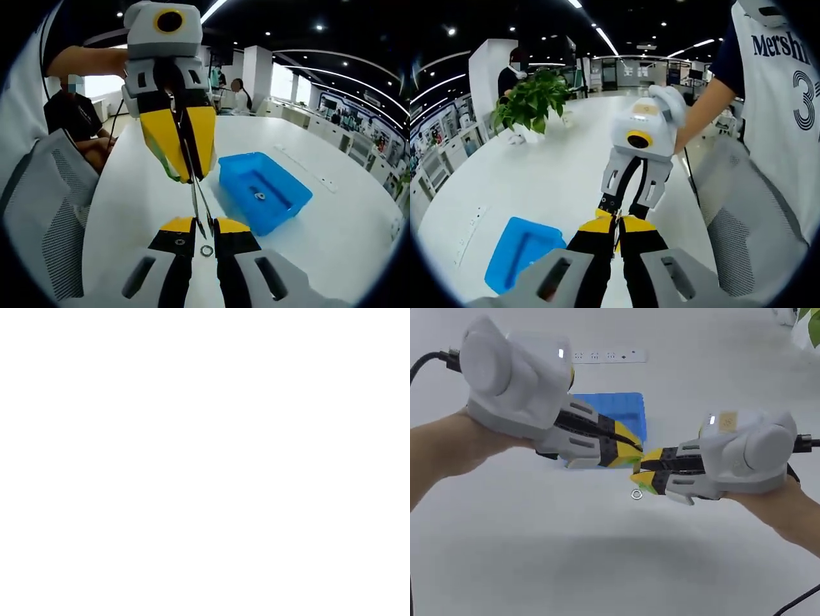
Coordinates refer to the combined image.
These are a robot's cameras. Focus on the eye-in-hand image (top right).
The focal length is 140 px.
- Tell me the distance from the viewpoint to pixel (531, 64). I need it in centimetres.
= 372
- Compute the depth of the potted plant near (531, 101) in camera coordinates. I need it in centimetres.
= 42
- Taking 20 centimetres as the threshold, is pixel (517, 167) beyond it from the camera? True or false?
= true
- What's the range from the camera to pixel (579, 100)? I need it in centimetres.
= 160
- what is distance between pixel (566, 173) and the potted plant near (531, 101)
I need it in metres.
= 0.30
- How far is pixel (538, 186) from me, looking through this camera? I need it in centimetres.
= 35
